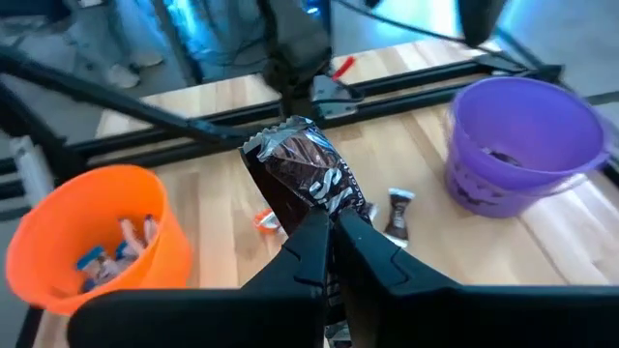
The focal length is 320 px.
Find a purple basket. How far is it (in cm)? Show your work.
Position in the image: (527, 140)
Edges: (523, 210), (535, 81)
Span in pixels = √((535 − 523)² + (210 − 81)²) = 130 px
True span ≈ 15.2 cm
Distance = focal length × true span ÷ span in pixels = 320 × 15.2 ÷ 130 = 37.4 cm
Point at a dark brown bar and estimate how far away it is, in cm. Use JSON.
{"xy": [308, 179], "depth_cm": 10.7}
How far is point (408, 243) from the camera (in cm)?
38.0
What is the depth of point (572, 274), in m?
0.34
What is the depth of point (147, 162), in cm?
48.7
